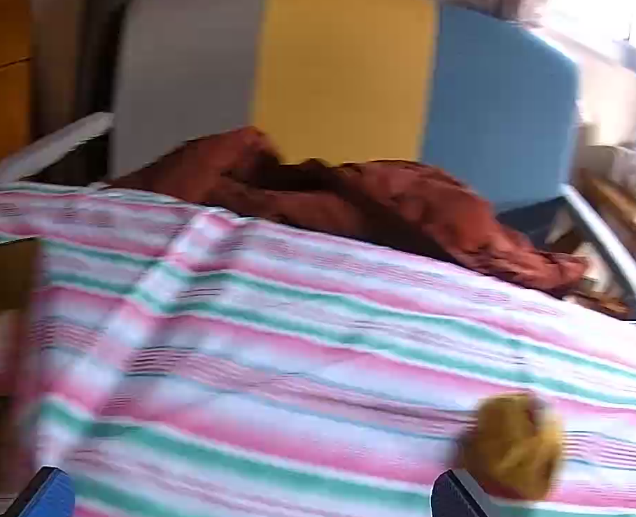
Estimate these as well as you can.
What's the range from the camera to the surface at column 356, row 403?
Answer:
About 290 mm from the camera.
What's the range from the camera to the surface at column 182, row 228?
Answer:
About 455 mm from the camera.
What's the range from the camera to the small brown toy seen at column 517, row 445?
Answer:
About 237 mm from the camera.
What's the range from the camera to the surface at column 546, row 254?
Answer:
About 636 mm from the camera.
What's the range from the camera to the surface at column 126, row 215?
Answer:
About 470 mm from the camera.
What's the range from the camera to the surface at column 26, row 404?
Answer:
About 186 mm from the camera.
Distance from camera: which is greater, the surface at column 155, row 113 or the surface at column 429, row 361?
Answer:
That would be the surface at column 155, row 113.
Distance, the small brown toy seen at column 517, row 445 to the surface at column 26, row 404?
Answer:
Around 299 mm.
